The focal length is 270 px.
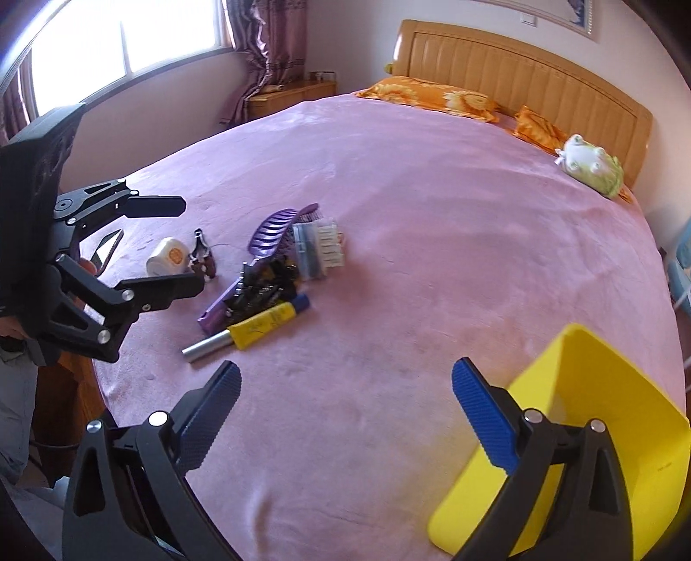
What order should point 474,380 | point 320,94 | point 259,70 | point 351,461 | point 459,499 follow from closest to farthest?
point 474,380, point 459,499, point 351,461, point 259,70, point 320,94

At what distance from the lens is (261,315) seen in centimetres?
28.2

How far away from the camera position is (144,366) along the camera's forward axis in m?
0.24

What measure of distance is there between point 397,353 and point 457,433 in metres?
0.11

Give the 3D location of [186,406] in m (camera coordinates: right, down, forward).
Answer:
(-0.056, 0.041, 0.072)

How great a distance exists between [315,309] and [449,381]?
17.3cm

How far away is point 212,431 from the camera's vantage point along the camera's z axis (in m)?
0.07

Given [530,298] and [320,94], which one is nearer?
[530,298]

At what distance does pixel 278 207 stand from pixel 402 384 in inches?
14.37

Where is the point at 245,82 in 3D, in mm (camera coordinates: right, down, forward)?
(-832, -1655, 1529)

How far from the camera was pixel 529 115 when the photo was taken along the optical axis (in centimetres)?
91.4

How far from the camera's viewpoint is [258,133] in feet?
2.50

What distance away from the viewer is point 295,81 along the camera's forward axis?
1828mm

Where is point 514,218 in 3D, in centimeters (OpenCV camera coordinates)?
(34.4, -14.5, 45.9)

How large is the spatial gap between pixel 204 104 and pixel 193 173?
5.115ft

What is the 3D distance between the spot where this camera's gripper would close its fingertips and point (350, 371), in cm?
14.0

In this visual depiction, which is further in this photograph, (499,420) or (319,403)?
(319,403)

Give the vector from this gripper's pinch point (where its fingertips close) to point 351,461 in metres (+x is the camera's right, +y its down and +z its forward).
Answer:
(0.001, 0.119, 0.071)

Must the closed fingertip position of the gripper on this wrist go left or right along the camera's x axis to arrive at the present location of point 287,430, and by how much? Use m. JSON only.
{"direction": "left", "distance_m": 0.058}

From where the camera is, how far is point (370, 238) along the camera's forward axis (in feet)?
1.29

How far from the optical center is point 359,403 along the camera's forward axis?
238 millimetres

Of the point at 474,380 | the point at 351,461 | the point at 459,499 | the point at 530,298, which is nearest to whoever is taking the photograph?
the point at 474,380

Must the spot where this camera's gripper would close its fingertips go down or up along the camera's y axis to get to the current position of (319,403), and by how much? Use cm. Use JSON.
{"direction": "down", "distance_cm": 7.4}

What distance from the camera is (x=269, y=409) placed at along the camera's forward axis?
0.23 meters

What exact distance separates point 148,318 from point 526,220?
0.70m

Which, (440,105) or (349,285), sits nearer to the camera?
(349,285)

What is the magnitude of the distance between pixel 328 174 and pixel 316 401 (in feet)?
1.53
